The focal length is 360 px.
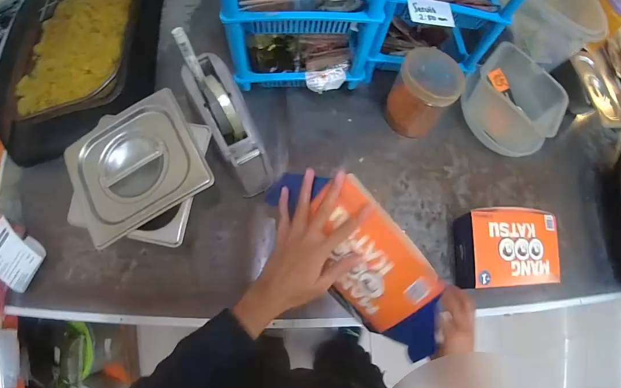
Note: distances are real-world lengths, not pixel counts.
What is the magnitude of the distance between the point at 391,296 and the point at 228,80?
353 mm

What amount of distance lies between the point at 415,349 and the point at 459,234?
0.649 feet

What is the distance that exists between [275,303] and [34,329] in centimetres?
92.3

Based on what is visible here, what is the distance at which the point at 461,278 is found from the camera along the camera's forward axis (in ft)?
1.578

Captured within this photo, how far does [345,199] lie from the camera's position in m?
0.390

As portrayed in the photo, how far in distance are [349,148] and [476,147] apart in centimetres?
22.9

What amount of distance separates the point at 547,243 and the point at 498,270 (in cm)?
11.1

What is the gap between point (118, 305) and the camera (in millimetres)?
465

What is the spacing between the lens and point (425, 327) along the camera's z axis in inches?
14.08

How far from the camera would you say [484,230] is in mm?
462

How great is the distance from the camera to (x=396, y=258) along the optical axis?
368 millimetres

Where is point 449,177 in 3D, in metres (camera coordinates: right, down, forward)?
(0.226, -0.032, 0.550)

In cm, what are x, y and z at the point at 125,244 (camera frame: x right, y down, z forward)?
(-28.3, 7.0, 48.7)

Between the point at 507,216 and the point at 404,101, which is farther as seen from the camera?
the point at 404,101

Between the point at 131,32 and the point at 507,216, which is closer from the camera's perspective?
the point at 507,216

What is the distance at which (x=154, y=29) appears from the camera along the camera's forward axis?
59.2cm

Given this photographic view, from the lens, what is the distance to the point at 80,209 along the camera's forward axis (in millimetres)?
400

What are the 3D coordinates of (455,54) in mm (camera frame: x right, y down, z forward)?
(267, -268, 589)

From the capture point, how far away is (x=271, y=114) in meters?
0.558

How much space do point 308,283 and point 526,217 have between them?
0.349 m
